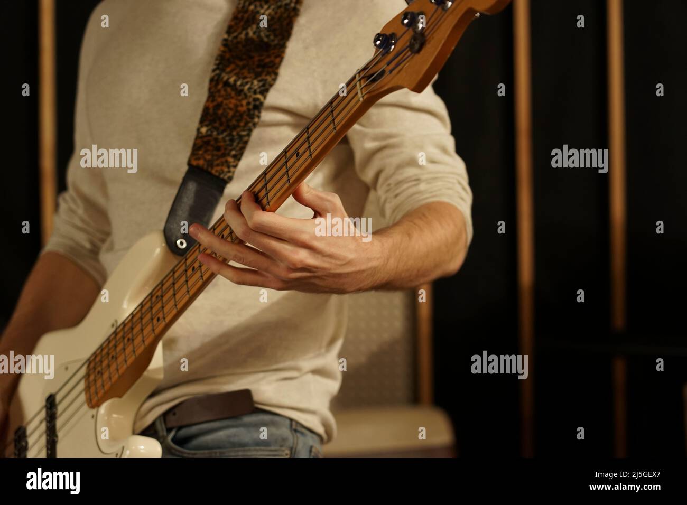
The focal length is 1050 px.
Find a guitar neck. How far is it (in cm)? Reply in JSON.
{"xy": [195, 274], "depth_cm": 126.2}
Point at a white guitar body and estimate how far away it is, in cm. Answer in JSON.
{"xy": [76, 351], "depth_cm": 144.7}
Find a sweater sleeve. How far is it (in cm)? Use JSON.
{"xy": [82, 187], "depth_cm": 160.1}
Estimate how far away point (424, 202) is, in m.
1.299
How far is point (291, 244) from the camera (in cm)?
111.1
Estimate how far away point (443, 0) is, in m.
1.078
